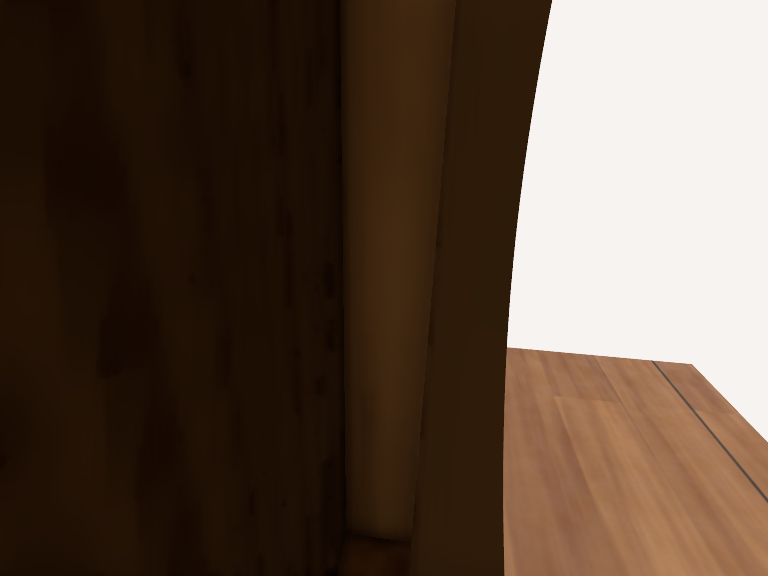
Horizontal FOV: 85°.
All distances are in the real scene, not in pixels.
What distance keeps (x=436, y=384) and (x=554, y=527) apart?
27.67 inches

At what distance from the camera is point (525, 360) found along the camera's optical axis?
1.088 m

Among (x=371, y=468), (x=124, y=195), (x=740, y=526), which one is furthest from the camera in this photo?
(x=740, y=526)

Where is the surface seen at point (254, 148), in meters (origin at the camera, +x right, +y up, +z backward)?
(-0.068, 0.073, -0.217)

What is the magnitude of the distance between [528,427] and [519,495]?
17.9 cm

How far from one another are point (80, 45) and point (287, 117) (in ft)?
0.518

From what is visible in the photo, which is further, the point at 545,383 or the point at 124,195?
the point at 545,383

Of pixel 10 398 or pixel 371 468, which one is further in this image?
pixel 371 468

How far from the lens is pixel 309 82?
297mm

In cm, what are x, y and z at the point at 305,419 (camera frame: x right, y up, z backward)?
(-6.7, -11.3, -35.7)

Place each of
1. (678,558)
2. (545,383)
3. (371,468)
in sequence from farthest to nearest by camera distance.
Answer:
(545,383), (678,558), (371,468)

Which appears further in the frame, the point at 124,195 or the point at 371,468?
the point at 371,468

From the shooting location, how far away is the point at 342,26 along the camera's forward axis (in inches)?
14.51

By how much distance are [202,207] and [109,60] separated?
0.063 m

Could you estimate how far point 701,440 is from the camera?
2.752 ft

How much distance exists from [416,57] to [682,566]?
0.769 m

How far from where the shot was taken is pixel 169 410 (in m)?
0.161

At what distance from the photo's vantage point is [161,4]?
139 mm

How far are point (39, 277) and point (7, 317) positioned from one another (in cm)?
1.2

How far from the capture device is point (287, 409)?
0.306m

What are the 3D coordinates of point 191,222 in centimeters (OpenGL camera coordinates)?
(-7.7, 2.6, -16.6)

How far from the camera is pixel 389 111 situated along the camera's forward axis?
0.391m

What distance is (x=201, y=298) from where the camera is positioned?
0.584 ft
